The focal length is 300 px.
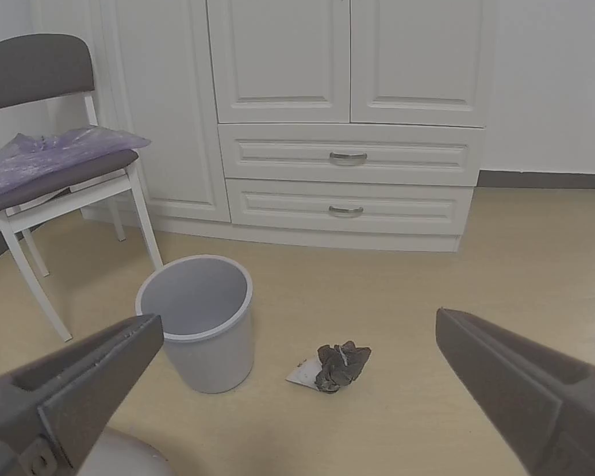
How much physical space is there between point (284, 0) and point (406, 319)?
90.1cm

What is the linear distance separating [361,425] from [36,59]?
1269 millimetres

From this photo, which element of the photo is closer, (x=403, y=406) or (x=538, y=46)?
(x=403, y=406)

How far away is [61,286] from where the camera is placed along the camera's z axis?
0.873 m

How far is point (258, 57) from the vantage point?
0.707 m

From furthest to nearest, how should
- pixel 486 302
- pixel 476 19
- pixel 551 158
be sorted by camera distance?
pixel 551 158 > pixel 486 302 > pixel 476 19

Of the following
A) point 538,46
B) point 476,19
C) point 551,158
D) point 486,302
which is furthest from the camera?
point 551,158

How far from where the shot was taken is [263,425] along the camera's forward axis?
57.4 cm

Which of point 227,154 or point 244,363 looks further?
point 227,154

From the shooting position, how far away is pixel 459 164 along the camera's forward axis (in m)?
0.788

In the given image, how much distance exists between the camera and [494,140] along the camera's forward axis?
122.7 centimetres

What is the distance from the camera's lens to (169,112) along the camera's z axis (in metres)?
0.842

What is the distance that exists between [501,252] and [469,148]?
0.440 metres

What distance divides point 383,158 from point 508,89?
874 millimetres

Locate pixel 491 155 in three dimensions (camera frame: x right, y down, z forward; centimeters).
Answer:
(96.4, -36.5, 127.7)

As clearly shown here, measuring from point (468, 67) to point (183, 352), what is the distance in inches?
36.20

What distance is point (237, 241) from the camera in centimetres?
110.1

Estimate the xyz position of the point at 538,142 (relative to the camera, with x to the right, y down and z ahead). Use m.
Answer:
(1.209, -0.410, 1.179)

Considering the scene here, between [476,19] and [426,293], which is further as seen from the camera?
[426,293]

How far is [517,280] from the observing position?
2.759 feet

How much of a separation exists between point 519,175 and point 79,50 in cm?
197.6

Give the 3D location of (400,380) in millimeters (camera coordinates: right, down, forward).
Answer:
(226, 324, 639)

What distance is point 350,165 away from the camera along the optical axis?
0.847 m
